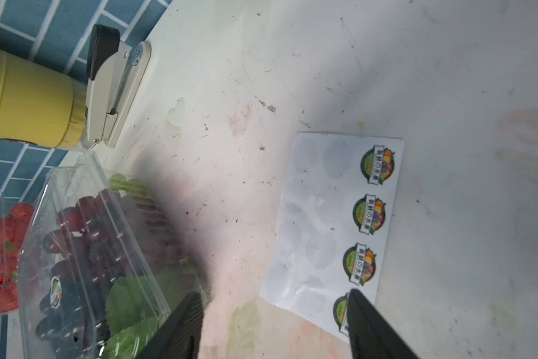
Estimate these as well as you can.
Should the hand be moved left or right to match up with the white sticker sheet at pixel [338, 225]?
right
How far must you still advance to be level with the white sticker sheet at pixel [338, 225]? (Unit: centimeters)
6.3
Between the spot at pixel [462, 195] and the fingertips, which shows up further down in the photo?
the fingertips
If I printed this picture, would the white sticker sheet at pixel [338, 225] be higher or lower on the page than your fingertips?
higher
